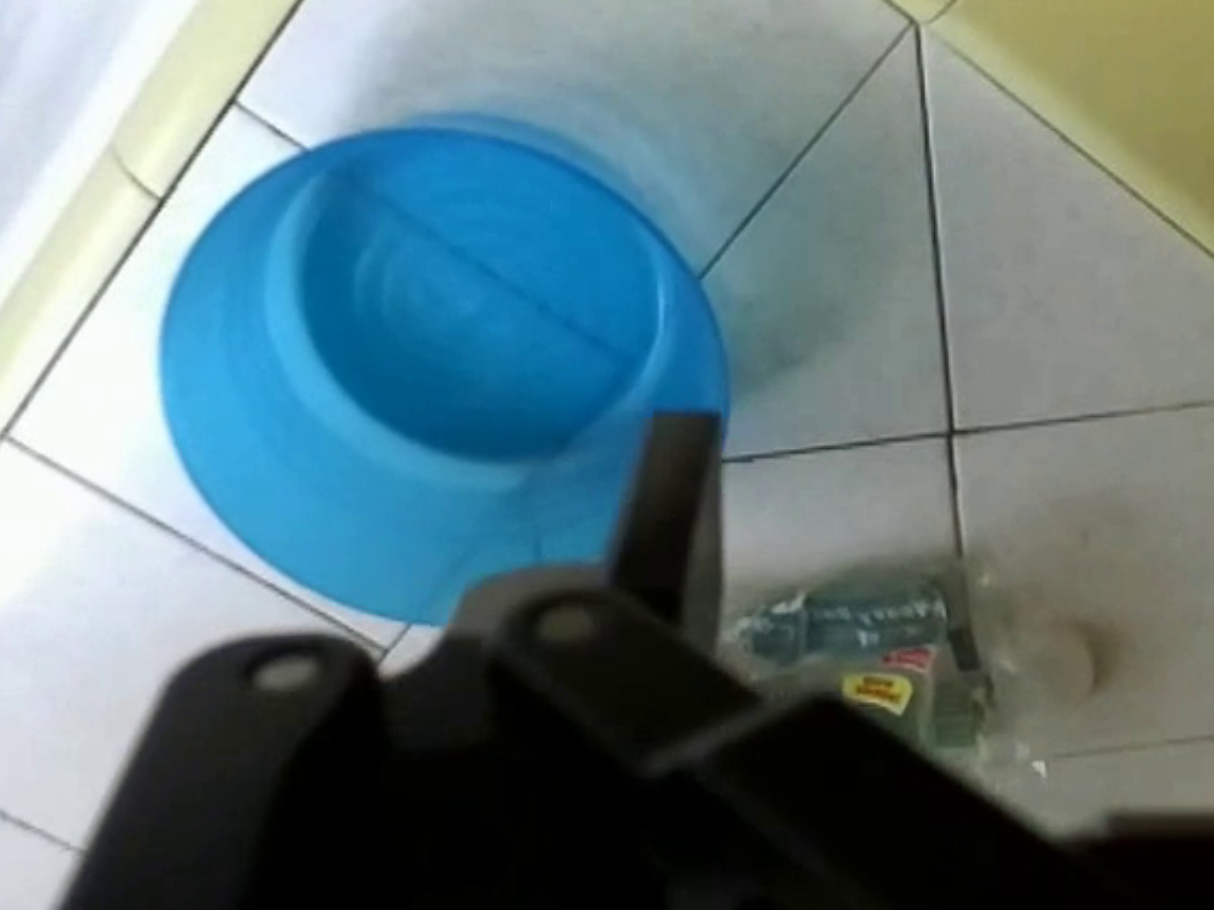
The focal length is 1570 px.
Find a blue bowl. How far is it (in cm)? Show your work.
Position in the image: (439, 326)
Endpoints: (249, 547), (608, 188)
Size in the image = √((608 - 249)² + (547 - 188)²) = 508 px
Physical size ≈ 11.9 cm
Depth = focal length × physical size / size in the image = 1570 × 11.9 / 508 = 36.8 cm
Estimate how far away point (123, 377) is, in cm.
37.4
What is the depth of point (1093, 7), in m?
0.34
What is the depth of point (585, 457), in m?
0.38
